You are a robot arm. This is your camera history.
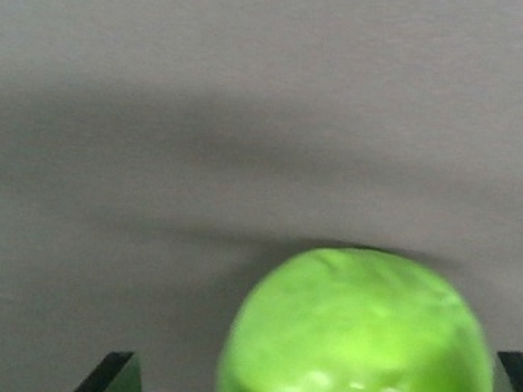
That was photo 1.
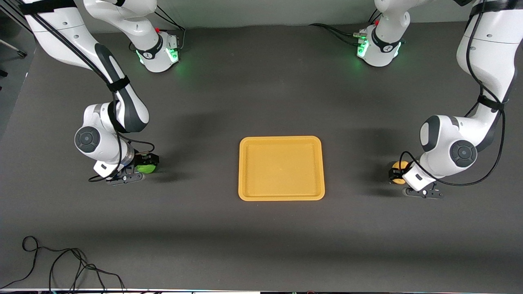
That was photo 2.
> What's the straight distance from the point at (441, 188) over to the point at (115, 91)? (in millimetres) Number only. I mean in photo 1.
107
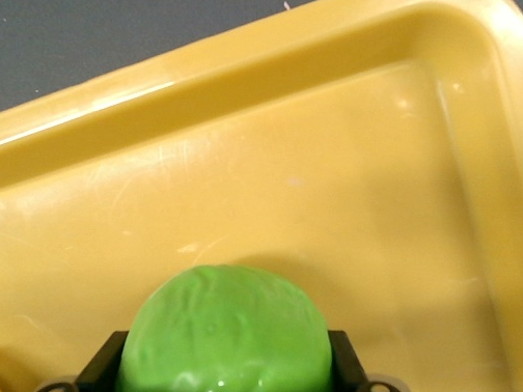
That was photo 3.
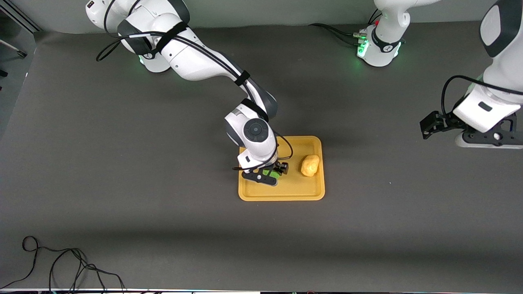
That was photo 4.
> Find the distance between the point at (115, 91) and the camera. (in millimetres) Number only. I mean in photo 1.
192
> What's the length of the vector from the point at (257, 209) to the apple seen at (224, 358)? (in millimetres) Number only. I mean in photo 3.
81
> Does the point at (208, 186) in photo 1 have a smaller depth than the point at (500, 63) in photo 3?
No
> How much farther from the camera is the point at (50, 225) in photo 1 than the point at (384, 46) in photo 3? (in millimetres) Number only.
45
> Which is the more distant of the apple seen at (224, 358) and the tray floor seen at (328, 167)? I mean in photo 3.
tray floor
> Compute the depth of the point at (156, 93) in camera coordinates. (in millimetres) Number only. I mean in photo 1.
191
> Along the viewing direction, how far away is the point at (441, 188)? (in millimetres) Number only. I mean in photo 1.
189
